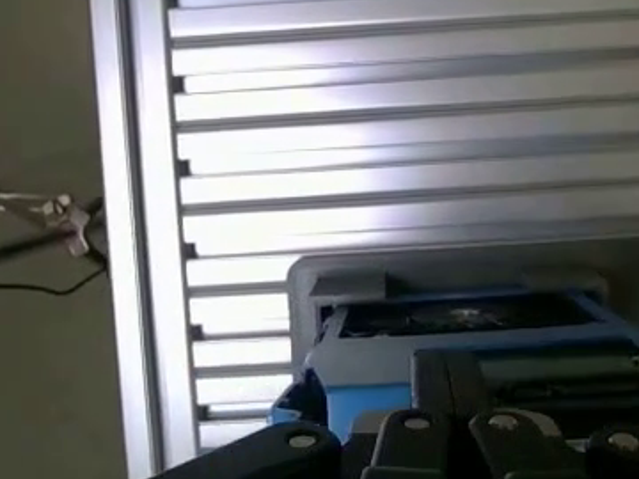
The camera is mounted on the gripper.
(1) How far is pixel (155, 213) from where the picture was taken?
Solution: 349 millimetres.
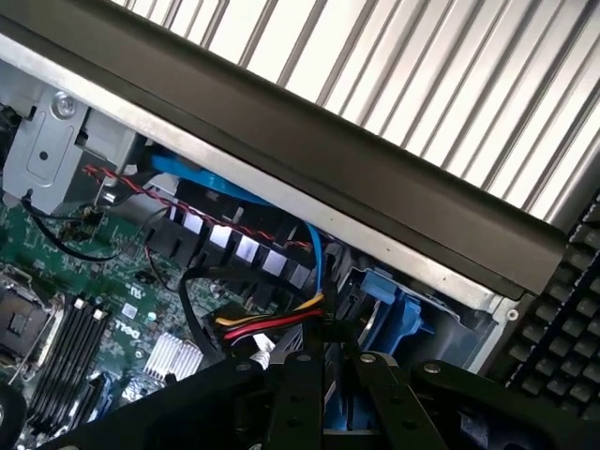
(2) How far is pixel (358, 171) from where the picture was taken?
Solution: 161 millimetres.
